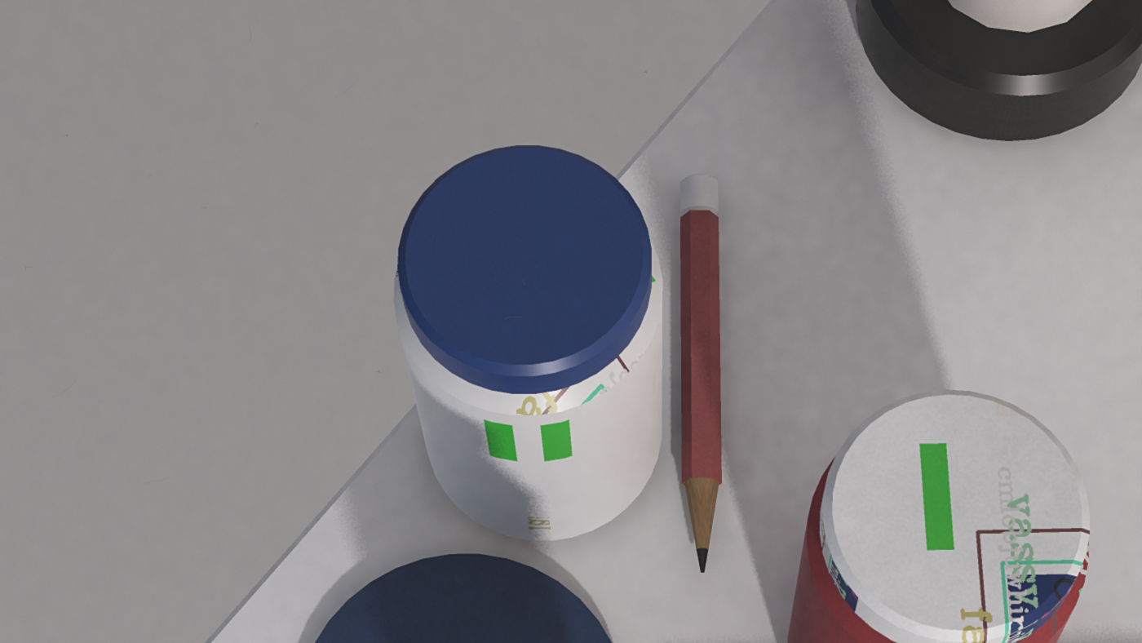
What distance is the point at (1031, 9) from the camera at? [mm]

Approx. 689 mm

Less than 1000 mm between the lens and the jar located at (533, 339)?

Yes

What's the straight distance from the jar located at (533, 339) over to the pencil located at (700, 354)? [mm]

Approx. 122 mm

Is the pencil located at (700, 354) at a shallower depth than the point at (608, 245)?

No

Give me the range from the camera to the point at (679, 627). [mm]

Approx. 672 mm

